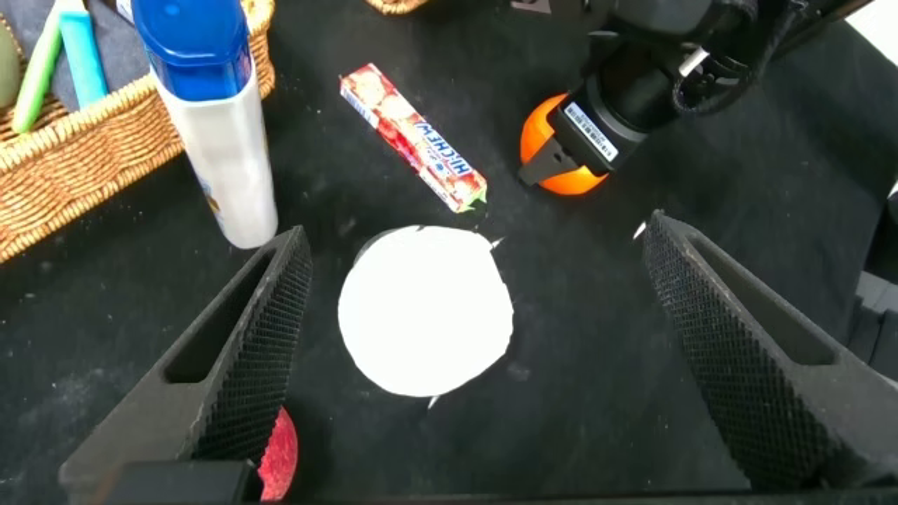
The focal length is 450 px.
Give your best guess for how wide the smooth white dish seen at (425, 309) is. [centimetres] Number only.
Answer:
10.2
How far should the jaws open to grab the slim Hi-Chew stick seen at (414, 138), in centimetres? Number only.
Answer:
3.0
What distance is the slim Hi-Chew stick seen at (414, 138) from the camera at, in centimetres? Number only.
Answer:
32.0
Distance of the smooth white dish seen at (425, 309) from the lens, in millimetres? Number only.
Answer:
269
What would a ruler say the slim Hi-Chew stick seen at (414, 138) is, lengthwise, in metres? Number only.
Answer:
0.130
